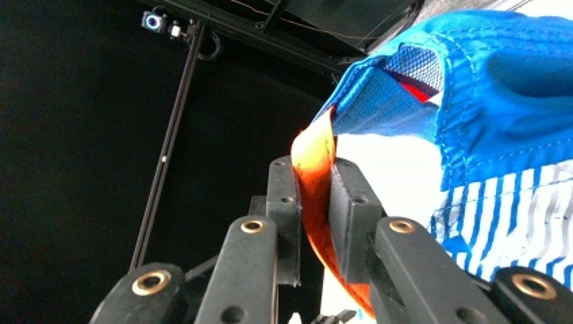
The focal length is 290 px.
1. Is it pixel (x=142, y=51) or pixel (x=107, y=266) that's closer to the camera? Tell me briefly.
Going with pixel (x=107, y=266).
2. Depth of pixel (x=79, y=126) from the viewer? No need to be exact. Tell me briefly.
Depth: 111 cm.
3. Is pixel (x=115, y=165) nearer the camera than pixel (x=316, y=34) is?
yes
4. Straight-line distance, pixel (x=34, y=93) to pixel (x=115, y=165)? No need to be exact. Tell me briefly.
Approximately 37 cm.
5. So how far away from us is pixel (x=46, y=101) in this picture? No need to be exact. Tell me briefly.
About 107 cm.
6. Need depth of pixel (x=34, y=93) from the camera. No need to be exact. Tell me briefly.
I'd say 106 cm.
